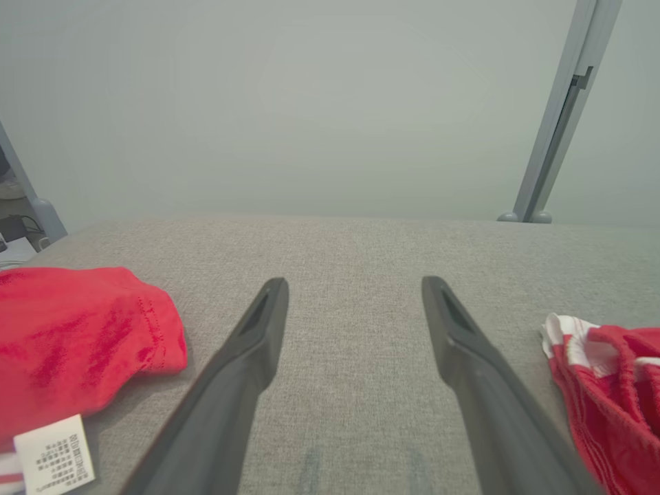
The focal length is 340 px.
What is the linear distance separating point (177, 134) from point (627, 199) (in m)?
0.868

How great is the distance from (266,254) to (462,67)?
0.447 metres

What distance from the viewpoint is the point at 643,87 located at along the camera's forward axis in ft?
1.653

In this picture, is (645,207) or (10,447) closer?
(10,447)

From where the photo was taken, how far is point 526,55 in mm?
502

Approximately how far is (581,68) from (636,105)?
124mm

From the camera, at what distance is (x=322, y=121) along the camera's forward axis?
1.947 ft

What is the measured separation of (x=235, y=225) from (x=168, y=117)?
1.181 ft

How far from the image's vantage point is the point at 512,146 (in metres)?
0.578

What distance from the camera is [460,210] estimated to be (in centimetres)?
65.5

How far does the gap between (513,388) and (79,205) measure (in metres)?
0.882

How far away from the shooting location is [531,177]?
0.610m

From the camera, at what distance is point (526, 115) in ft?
1.799

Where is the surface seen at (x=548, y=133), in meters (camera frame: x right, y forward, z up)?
(0.385, 0.563, 0.203)

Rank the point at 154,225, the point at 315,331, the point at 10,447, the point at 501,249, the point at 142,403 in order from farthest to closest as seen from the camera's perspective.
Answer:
the point at 154,225
the point at 501,249
the point at 315,331
the point at 142,403
the point at 10,447

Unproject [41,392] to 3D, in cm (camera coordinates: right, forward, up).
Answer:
(-13.4, 16.2, -6.8)

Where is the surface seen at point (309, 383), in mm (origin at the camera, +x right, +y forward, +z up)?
(-11, 191, -77)

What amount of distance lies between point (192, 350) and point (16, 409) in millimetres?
84

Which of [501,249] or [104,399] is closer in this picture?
[104,399]

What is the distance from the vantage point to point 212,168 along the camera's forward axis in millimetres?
663

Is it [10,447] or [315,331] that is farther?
[315,331]

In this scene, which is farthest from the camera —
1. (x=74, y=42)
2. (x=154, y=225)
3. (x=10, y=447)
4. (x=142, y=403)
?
(x=74, y=42)

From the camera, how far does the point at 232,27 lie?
53.3cm
